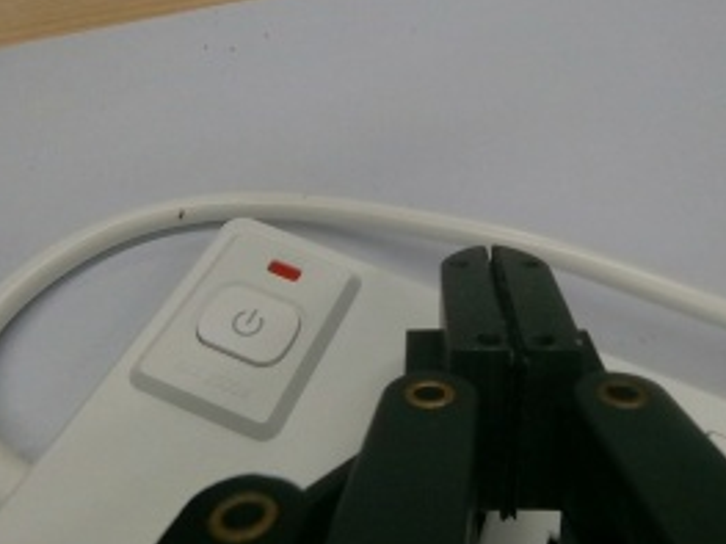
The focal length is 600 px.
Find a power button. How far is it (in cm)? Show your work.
Location: (249, 324)
Edges: (208, 307), (291, 344)
Size in pixels = √((291 - 208)² + (344 - 307)²) = 91 px
Physical size ≈ 1.8 cm
Depth = focal length × physical size / size in pixels = 600 × 1.8 / 91 = 11.9 cm
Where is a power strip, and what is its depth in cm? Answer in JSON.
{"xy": [244, 385], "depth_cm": 10.6}
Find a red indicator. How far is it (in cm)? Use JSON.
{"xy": [280, 269], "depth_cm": 12.1}
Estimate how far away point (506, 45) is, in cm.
22.4
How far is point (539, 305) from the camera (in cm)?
8.8
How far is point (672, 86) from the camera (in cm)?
22.0
